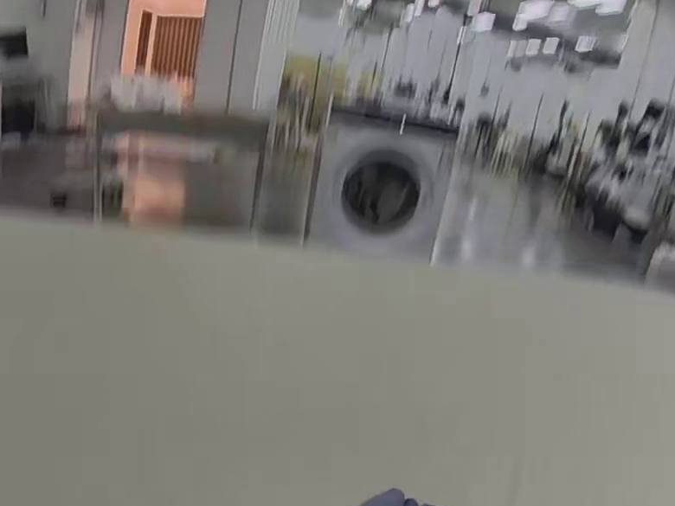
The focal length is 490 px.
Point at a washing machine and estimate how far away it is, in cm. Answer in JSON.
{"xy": [383, 168], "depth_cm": 213.4}
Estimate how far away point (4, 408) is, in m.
0.422
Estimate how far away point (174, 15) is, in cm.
548.1
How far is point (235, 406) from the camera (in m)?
0.532
